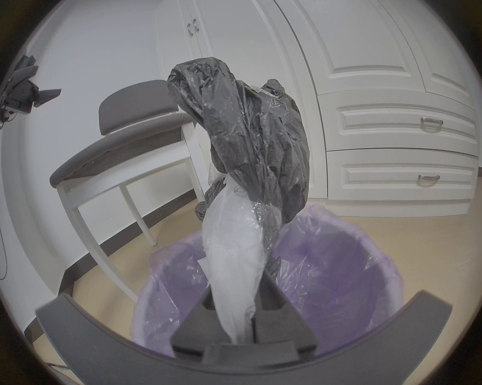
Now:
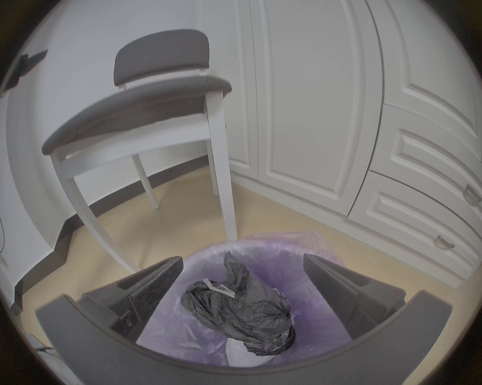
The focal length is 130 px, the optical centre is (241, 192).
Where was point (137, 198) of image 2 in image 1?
[135, 239]
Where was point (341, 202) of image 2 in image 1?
[317, 188]
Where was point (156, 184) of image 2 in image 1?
[151, 225]
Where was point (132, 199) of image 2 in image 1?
[128, 243]
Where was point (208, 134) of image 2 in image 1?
[188, 153]
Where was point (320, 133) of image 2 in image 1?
hidden
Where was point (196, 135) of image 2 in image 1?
[180, 156]
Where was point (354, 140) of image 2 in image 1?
[306, 133]
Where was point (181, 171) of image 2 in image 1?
[171, 209]
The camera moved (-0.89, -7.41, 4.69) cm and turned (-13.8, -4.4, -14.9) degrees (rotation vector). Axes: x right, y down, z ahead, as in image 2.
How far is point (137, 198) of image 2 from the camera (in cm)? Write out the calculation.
Same point in image 1: (135, 239)
Lens distortion: too large to triangulate
Depth by eye ≈ 70.6 cm
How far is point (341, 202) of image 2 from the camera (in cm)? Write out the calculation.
Same point in image 1: (317, 188)
Lens distortion: too large to triangulate
Depth by eye ≈ 37.0 cm
